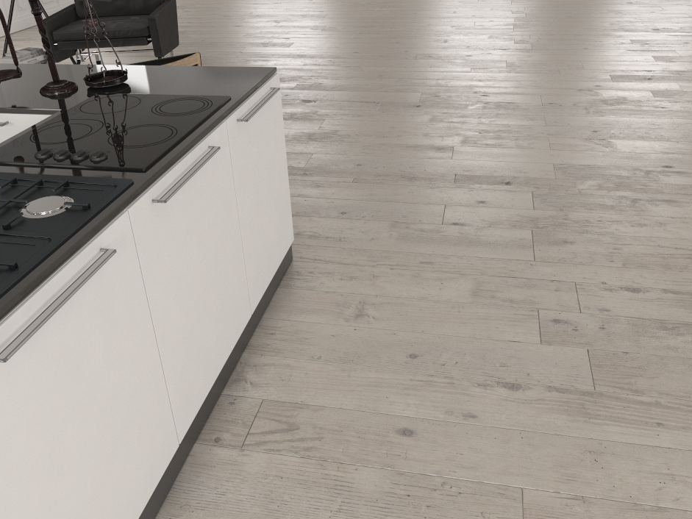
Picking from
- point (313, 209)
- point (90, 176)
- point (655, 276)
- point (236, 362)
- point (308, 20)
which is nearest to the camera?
point (90, 176)

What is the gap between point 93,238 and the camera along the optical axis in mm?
1415

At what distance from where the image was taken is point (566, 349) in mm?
2364

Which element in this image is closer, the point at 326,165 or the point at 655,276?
the point at 655,276

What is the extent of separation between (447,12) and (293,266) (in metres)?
6.01

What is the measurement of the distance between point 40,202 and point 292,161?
2.54 m

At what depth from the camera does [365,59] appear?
19.8 ft

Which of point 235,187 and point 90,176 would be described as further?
point 235,187

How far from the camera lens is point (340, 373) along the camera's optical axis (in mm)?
2308

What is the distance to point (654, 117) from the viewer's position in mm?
4368

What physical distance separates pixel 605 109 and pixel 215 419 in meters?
3.66

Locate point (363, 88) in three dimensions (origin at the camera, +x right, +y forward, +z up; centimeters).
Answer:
(14, 524, 140)

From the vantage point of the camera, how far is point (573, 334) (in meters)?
2.44

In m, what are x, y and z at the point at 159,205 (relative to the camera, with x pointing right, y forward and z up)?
(-0.48, 1.67, 0.14)

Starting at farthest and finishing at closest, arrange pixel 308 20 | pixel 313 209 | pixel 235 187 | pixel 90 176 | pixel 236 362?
pixel 308 20, pixel 313 209, pixel 236 362, pixel 235 187, pixel 90 176

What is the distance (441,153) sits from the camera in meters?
3.98

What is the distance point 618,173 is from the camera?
3.63m

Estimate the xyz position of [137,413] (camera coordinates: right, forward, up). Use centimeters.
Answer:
(-52, 166, -38)

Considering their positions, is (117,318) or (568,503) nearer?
(117,318)

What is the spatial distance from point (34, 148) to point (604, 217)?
255 centimetres

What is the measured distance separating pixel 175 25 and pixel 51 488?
5455 mm

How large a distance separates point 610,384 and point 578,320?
353 mm

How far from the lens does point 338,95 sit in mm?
5094
